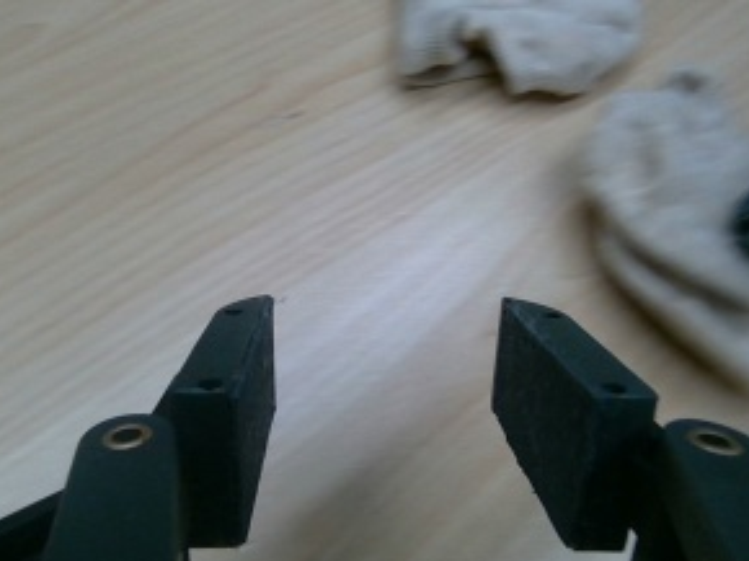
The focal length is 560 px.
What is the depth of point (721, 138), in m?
0.174
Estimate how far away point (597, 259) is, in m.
0.171
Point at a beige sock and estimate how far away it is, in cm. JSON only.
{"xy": [559, 42], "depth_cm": 20.3}
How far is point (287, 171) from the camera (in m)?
0.189
